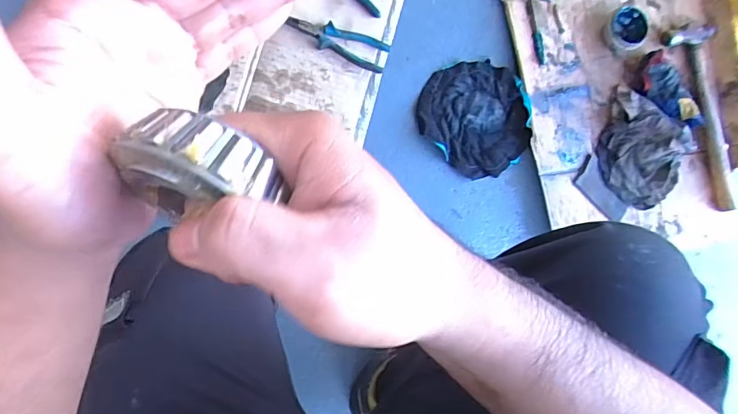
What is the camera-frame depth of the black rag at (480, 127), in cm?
80.8
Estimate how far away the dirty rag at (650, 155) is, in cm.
84.1
